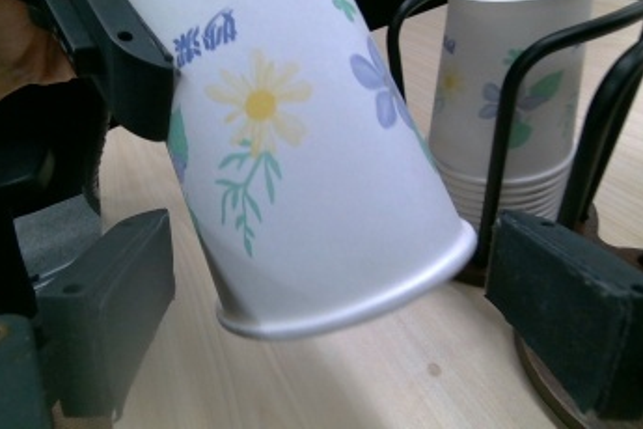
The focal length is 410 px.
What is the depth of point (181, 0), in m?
0.088
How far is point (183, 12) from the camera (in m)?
0.089
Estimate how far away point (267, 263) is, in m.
0.092
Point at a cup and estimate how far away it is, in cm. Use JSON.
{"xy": [310, 157], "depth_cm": 8.8}
